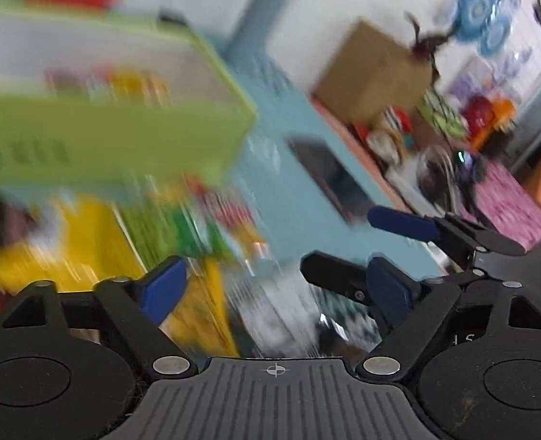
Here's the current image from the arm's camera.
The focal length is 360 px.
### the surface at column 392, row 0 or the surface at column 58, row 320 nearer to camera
the surface at column 58, row 320

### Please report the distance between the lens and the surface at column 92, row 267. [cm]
17.4 cm

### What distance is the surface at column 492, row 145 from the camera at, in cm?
162.9 cm

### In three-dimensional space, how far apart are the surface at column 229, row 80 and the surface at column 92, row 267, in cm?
22.5 cm

